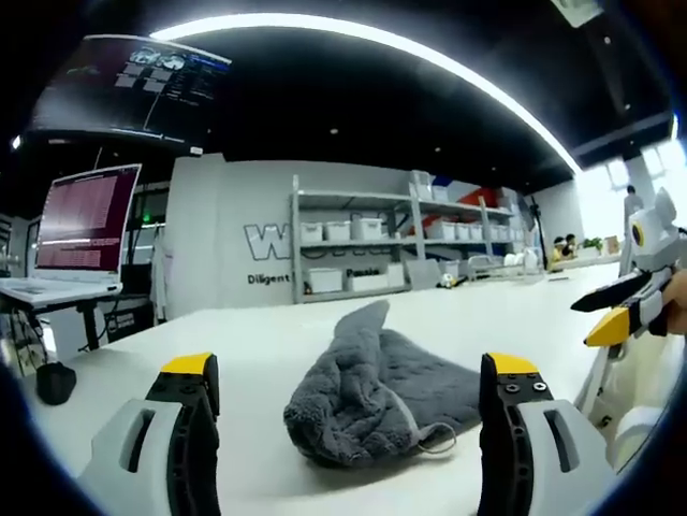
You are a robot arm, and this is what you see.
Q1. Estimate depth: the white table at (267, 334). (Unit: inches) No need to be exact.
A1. 20 in

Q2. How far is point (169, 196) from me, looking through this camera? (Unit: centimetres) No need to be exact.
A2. 217 cm

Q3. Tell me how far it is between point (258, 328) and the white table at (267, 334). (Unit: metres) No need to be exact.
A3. 0.10 m

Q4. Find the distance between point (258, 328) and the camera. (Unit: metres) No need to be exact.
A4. 0.59 m

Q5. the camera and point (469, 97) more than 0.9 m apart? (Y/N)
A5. Y

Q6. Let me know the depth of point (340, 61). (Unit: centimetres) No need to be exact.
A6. 161 cm

